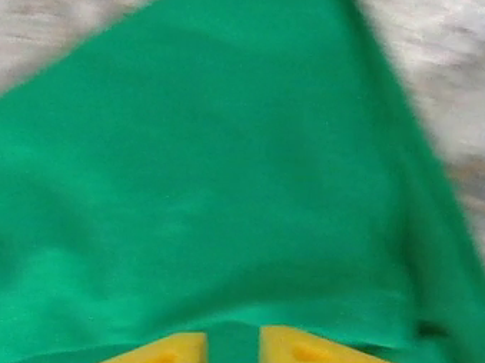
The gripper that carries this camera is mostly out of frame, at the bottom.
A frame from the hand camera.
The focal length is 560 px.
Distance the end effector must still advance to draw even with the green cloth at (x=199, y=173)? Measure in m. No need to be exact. 0.10
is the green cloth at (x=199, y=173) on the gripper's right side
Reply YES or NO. NO
